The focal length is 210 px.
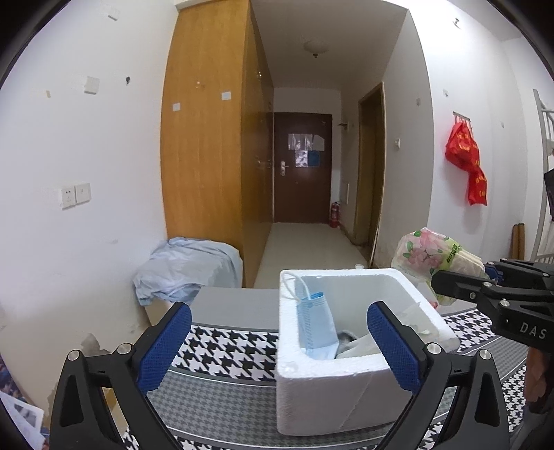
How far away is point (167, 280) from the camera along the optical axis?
1.005m

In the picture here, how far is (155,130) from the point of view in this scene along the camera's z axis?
43.64 inches

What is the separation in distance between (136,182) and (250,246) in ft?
3.290

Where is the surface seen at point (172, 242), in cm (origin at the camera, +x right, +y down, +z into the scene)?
(-75.3, 1.2, 138.2)

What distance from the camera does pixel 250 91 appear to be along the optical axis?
1.324 m

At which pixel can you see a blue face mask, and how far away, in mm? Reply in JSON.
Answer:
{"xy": [317, 325], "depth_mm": 264}

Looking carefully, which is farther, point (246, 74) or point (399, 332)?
point (246, 74)

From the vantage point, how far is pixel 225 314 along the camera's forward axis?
17.10 inches

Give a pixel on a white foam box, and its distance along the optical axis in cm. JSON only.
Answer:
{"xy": [350, 377], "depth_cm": 13.0}

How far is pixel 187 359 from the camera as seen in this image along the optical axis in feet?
1.001

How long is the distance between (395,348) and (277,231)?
10.967ft

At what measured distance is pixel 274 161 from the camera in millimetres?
3592

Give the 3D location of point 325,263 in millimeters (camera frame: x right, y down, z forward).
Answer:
(526, 252, 2356)

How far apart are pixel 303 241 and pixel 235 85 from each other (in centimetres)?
228.8

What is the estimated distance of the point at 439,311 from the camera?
15.58 inches

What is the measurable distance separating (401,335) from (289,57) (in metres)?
3.076

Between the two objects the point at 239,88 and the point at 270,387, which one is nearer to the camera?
the point at 270,387

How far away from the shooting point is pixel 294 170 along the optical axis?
363.0 centimetres

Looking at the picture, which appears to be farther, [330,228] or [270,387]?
[330,228]
